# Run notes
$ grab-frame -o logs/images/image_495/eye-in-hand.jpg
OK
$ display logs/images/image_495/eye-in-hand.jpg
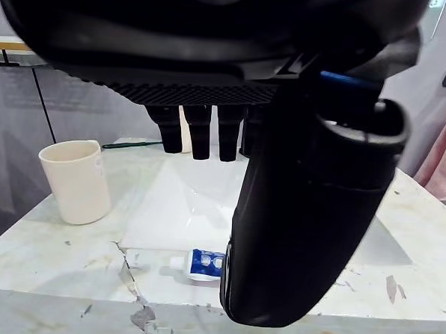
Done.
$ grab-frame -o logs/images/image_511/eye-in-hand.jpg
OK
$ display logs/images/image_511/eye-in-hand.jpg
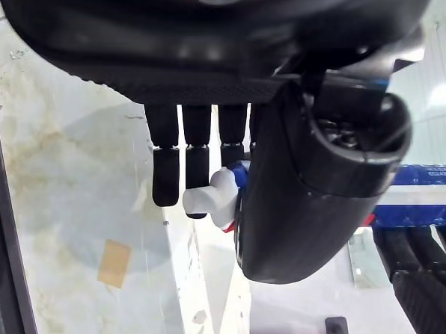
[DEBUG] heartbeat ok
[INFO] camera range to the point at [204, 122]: 5 inches
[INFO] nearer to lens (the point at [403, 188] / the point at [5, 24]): the point at [403, 188]
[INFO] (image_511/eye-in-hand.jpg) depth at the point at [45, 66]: 8 inches
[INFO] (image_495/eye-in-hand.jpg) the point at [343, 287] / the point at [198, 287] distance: 8 inches
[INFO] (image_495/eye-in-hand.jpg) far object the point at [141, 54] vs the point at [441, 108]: the point at [441, 108]
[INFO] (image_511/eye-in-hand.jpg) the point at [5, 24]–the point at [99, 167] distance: 7 inches
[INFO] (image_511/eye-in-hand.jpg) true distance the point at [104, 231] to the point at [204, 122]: 6 inches
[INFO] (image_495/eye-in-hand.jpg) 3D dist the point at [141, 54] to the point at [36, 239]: 16 inches
